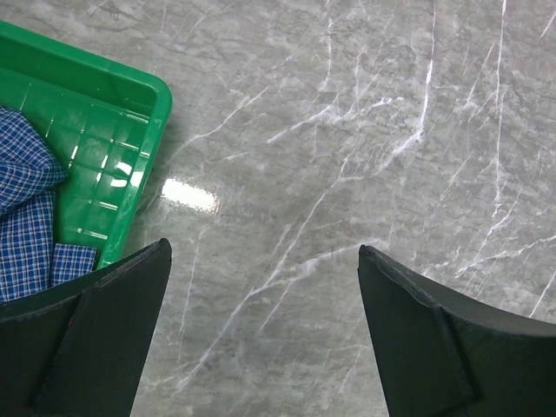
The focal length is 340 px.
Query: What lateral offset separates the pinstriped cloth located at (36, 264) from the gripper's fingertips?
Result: 18.1 cm to the left
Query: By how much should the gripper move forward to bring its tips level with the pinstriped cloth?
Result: 5.0 cm
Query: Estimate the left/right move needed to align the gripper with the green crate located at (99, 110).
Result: 15.5 cm to the left
